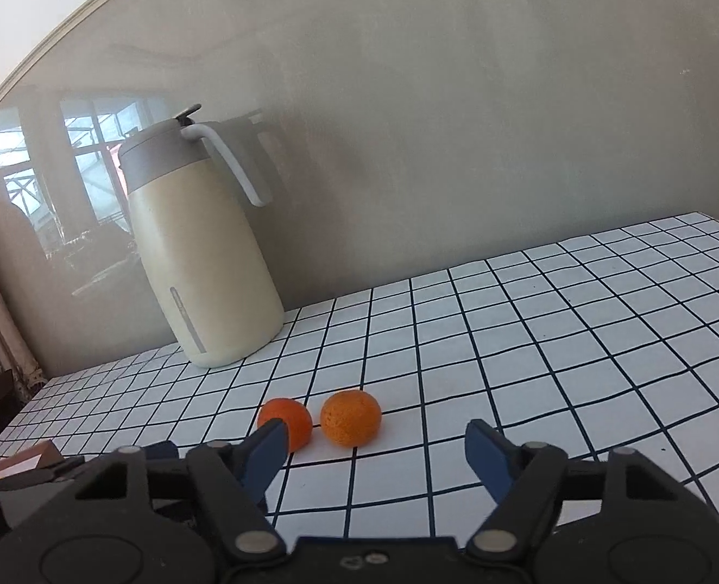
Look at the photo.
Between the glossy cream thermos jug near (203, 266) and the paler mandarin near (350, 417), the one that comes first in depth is the paler mandarin.
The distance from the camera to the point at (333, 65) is 424 mm.
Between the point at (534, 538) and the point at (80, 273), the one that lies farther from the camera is the point at (80, 273).
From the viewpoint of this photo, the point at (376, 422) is 241 mm away.
